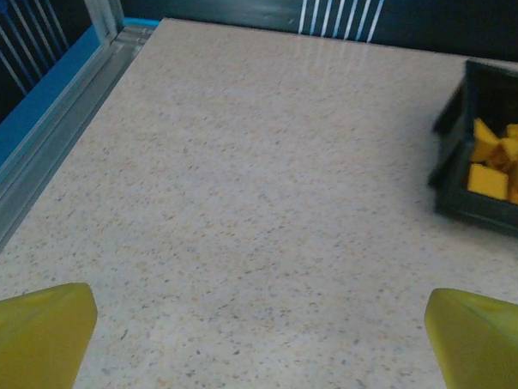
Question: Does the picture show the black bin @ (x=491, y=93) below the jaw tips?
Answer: No

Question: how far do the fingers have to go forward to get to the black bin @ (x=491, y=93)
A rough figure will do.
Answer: Roughly 12 inches

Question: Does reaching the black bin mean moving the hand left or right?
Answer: Right

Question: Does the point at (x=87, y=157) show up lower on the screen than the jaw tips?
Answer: No

